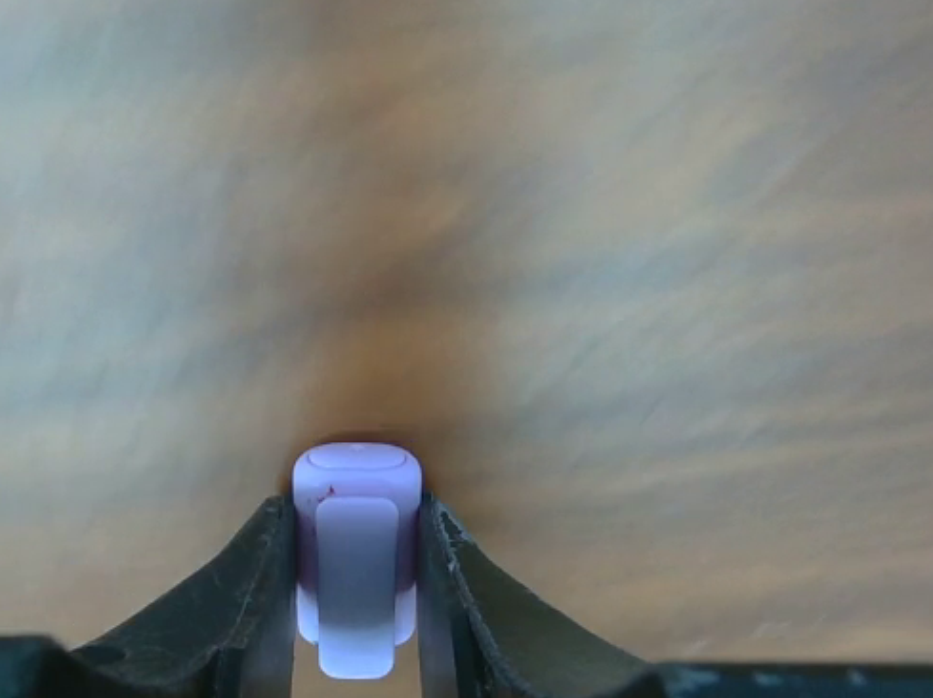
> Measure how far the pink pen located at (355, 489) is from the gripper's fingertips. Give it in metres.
0.015 metres.
